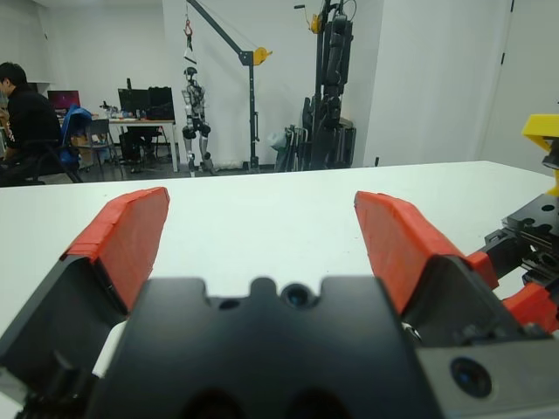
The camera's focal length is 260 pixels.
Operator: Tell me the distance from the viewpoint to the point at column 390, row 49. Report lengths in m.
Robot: about 2.68 metres
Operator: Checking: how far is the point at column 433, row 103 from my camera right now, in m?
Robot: about 2.86 metres
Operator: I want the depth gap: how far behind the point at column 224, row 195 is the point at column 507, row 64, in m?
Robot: about 2.00 metres
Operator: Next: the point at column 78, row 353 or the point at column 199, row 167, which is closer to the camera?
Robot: the point at column 78, row 353
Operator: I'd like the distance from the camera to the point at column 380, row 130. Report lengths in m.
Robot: about 3.00 metres
